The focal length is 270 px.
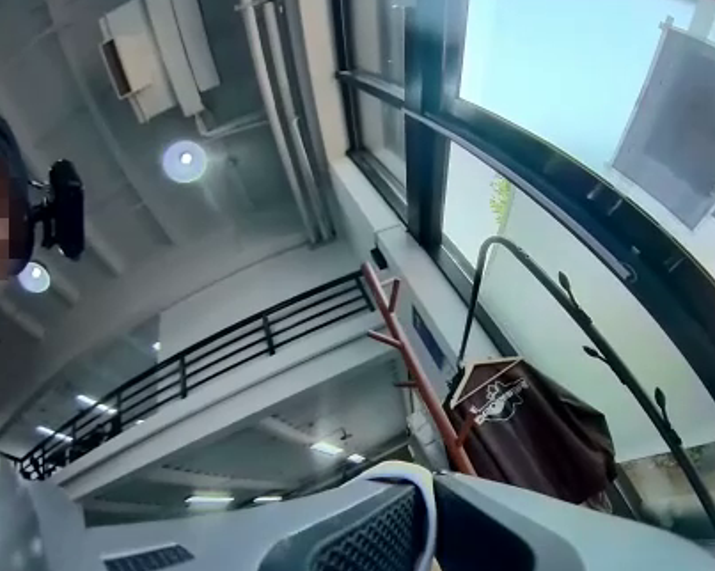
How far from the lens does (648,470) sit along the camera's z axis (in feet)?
1.83

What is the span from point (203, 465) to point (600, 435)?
16.874ft

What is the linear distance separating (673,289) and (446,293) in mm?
1343

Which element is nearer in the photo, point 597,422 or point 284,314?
point 597,422

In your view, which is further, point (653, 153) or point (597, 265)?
point (597, 265)

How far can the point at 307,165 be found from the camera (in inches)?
137.35

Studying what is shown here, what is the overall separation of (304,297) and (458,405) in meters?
2.90

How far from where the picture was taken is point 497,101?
0.93 m

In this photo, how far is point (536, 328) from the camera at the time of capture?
44.81 inches

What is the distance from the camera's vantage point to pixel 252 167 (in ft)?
13.77

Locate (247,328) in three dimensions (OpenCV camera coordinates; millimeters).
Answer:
(-1439, 520, 3497)

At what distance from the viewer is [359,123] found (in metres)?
3.10

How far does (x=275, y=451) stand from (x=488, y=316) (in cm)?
441.0

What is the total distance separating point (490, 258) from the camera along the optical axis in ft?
4.53

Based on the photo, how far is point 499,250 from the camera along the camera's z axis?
128.7 centimetres

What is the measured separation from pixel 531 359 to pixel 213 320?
3.96m

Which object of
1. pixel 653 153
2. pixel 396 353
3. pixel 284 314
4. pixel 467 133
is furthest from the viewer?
pixel 284 314

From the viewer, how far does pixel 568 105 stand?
0.63m

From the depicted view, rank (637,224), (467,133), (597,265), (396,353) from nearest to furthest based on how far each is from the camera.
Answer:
(637,224)
(597,265)
(467,133)
(396,353)

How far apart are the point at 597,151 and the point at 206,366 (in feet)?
13.22

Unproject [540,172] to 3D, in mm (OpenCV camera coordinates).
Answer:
(629, -446, 818)

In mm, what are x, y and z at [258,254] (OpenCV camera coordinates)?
(-1563, -507, 4364)

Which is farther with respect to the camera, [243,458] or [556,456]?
[243,458]
